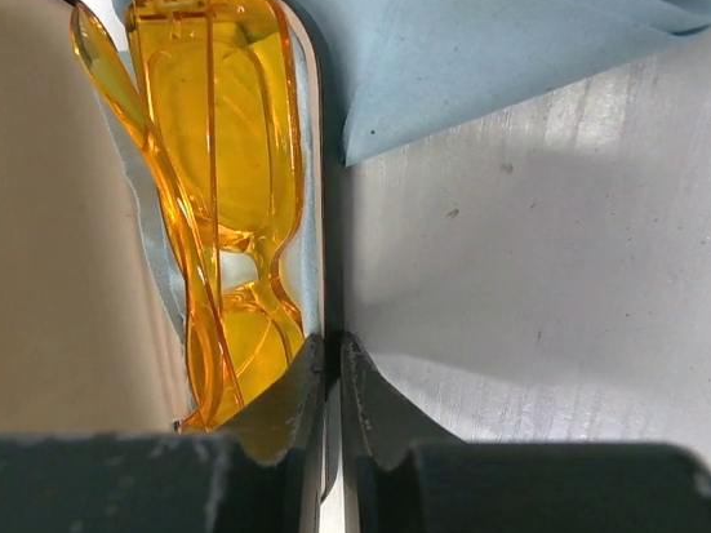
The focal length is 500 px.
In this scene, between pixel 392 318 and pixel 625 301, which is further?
pixel 392 318

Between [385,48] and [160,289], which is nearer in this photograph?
[385,48]

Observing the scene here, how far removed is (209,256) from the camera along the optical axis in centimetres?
13.5

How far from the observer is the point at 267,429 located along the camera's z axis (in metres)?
0.078

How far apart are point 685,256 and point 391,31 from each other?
0.258 ft

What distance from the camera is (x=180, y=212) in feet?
0.434

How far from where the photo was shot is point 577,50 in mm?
100

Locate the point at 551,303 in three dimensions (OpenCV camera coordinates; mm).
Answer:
(46, 9, 119)

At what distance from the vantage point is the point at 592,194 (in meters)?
0.108

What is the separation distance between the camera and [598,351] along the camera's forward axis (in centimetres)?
11.7

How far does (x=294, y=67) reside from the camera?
120mm

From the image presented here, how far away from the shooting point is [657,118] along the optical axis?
0.098 metres

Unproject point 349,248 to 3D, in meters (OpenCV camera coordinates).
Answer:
(-0.002, -0.005, 0.142)

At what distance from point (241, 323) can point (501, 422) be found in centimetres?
7.6

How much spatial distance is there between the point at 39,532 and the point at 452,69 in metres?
0.110

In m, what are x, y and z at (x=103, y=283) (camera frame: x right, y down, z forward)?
(-0.078, 0.005, 0.152)

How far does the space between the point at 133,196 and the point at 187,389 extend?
0.063 meters

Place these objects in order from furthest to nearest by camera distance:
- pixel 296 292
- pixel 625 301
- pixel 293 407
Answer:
pixel 296 292 > pixel 625 301 > pixel 293 407

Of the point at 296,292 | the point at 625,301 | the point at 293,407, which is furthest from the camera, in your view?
the point at 296,292

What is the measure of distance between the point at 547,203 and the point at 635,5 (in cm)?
3.9

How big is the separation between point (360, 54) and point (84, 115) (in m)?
0.079

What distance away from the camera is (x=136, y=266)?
6.22 inches

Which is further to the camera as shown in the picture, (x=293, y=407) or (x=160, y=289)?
(x=160, y=289)
